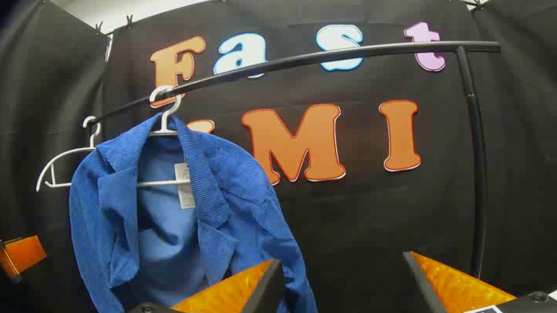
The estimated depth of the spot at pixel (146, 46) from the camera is 94.5cm.
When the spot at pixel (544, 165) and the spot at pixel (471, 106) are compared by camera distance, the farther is the spot at pixel (544, 165).
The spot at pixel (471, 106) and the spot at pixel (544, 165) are 86.6cm apart.
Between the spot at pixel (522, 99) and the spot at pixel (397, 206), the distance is 78.4cm.
